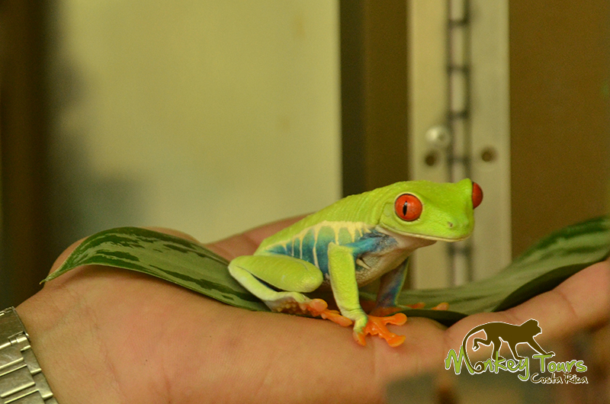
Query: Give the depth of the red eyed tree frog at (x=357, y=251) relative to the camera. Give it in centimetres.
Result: 16.0cm.
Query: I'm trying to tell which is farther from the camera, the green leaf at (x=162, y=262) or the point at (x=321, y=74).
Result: The point at (x=321, y=74) is deeper.
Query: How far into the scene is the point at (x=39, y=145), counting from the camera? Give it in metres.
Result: Maybe 0.169m.
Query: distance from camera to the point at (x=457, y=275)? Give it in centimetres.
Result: Close to 17.4cm.
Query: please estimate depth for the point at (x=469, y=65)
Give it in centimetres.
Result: It's 16.5cm away.
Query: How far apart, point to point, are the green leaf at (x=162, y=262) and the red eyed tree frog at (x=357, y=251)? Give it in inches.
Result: Around 1.6in.
